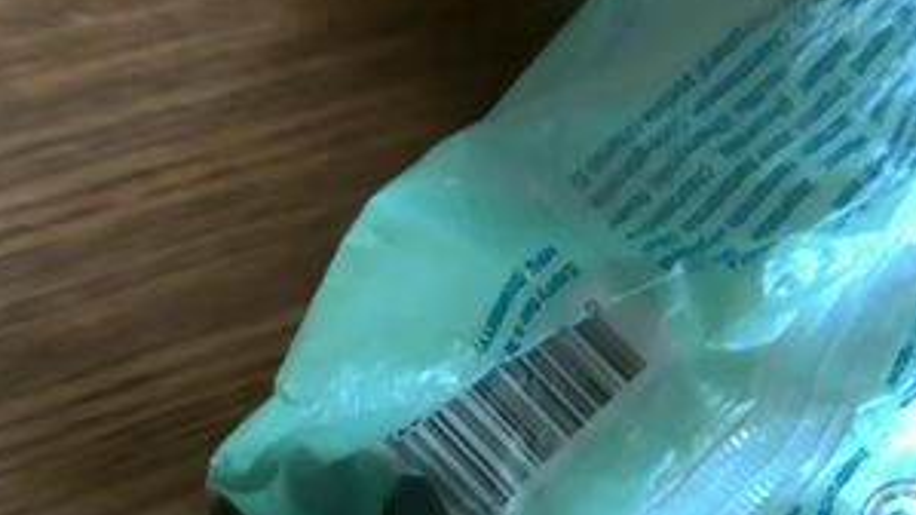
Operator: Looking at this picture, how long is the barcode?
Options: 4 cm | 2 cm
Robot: 2 cm
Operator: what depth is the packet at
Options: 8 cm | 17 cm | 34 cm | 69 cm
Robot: 8 cm
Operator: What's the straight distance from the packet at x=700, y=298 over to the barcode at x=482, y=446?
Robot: 2 cm.
